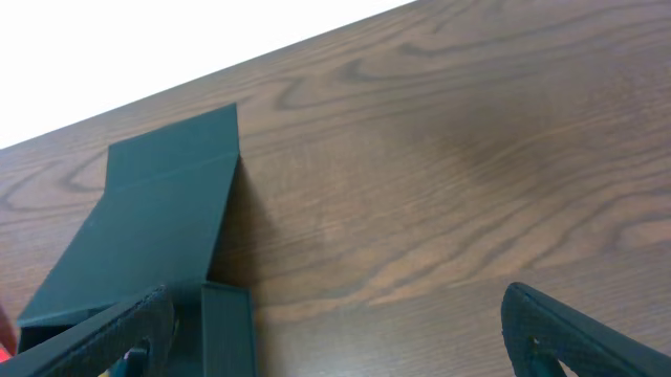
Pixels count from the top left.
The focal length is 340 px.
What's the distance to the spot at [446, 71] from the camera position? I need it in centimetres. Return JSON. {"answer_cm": 38.6}
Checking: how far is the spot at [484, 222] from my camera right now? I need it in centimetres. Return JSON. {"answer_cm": 31.9}
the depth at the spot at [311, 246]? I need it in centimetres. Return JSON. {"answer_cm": 35.3}
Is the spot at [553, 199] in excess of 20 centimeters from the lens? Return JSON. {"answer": true}
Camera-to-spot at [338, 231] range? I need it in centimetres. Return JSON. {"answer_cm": 35.2}
